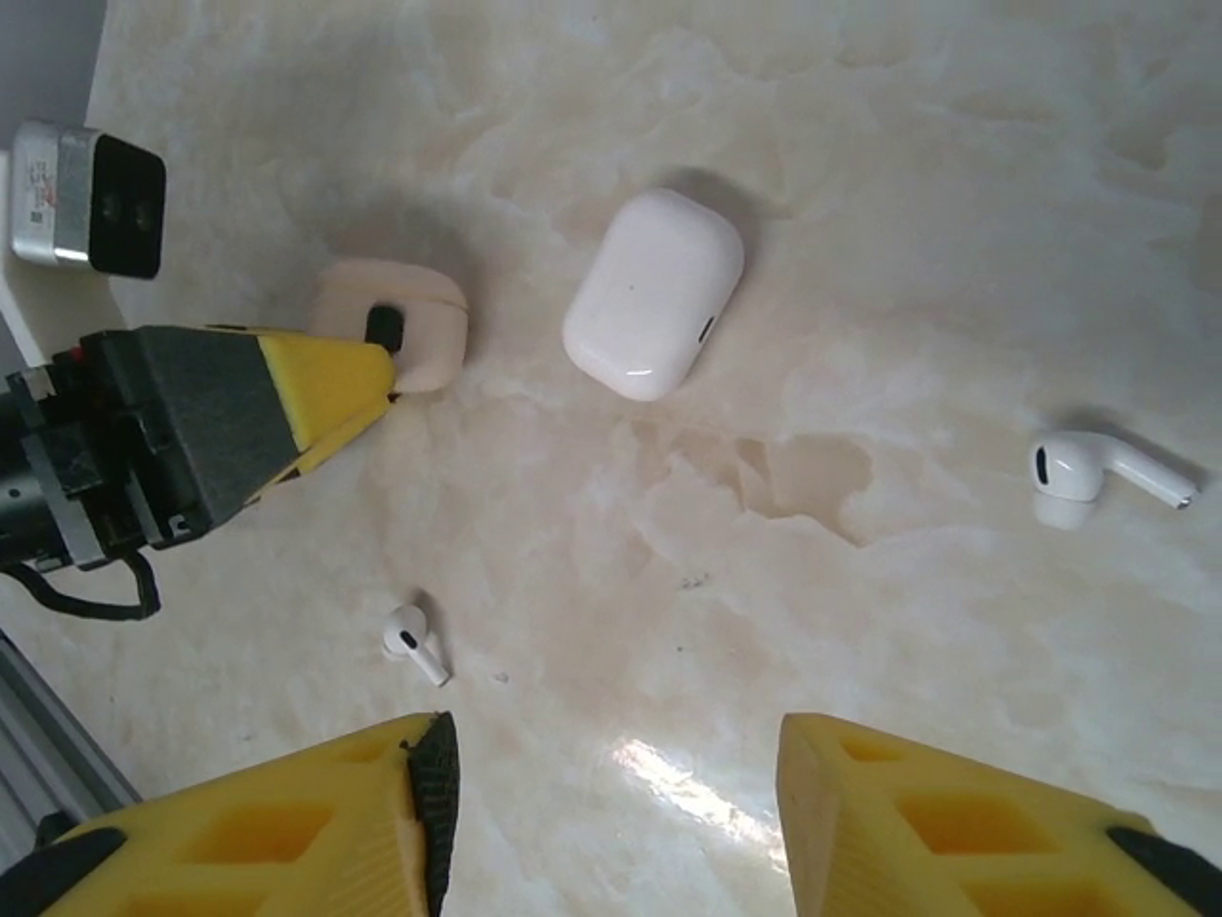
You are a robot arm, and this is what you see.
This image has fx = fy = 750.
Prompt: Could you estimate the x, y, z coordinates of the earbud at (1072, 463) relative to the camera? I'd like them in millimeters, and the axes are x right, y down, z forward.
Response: (101, -1, 163)

